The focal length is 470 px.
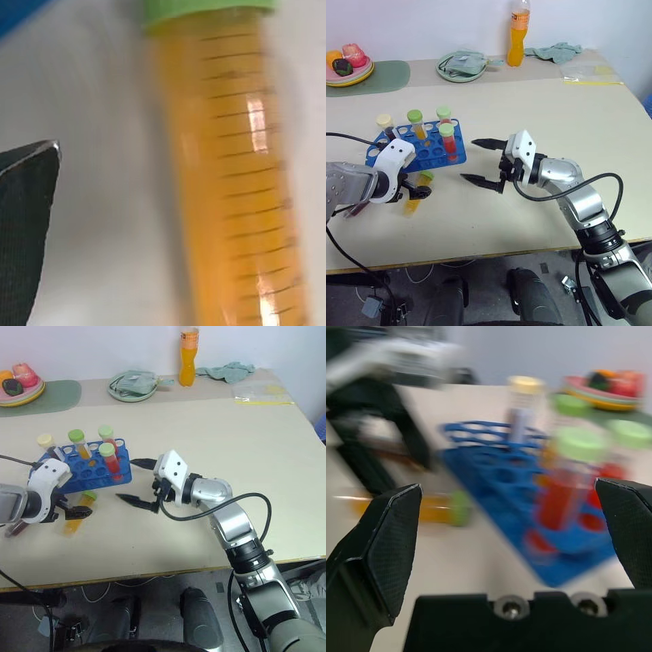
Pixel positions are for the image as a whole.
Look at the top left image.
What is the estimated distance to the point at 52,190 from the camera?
98 millimetres

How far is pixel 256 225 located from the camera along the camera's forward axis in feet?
0.416

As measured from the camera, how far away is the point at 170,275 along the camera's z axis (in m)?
0.143

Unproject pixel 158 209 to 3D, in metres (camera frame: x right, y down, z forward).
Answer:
(-0.001, 0.013, 0.141)

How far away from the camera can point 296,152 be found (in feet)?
0.461

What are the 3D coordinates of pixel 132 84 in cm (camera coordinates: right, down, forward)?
(-0.9, -2.4, 14.0)

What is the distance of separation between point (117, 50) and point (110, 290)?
0.071 metres

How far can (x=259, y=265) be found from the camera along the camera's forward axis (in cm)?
12.7

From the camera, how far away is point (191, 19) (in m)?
0.123

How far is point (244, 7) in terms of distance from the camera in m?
0.122

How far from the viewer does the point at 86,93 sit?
14.1cm

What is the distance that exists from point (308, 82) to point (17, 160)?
93mm

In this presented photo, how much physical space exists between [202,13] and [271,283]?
0.242 feet
